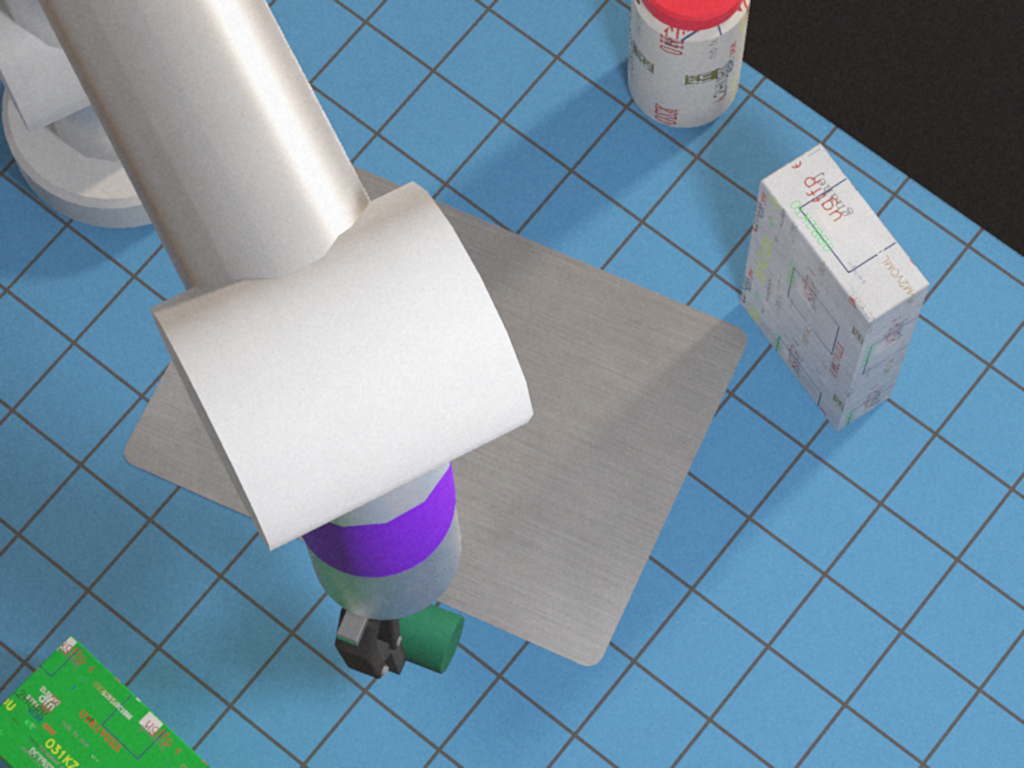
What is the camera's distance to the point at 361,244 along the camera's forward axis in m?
0.930

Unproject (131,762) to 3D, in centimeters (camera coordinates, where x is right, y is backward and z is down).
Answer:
(-18.3, -129.4, 18.2)

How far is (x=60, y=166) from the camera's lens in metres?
1.457

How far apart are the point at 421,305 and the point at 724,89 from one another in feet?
1.905

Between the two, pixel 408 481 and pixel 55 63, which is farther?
pixel 55 63

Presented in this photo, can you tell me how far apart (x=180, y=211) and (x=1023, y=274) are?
65.3 centimetres

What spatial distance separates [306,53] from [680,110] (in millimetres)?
217

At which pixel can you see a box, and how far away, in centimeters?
(830,287), 130.3 centimeters

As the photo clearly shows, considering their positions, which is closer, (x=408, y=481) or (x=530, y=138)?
(x=408, y=481)

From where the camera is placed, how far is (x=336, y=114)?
4.931ft

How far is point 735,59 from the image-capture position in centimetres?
143.9

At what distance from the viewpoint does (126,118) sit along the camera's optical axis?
95.1cm

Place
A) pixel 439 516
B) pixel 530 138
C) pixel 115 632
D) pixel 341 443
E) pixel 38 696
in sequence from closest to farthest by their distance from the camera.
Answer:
pixel 341 443 → pixel 439 516 → pixel 38 696 → pixel 115 632 → pixel 530 138

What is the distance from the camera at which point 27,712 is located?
1303 mm

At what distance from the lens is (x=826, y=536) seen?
141.5 cm

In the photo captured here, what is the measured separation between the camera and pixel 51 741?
4.258ft

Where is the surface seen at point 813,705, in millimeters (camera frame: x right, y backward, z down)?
(155, -1384, 166)

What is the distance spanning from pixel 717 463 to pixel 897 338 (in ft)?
0.454
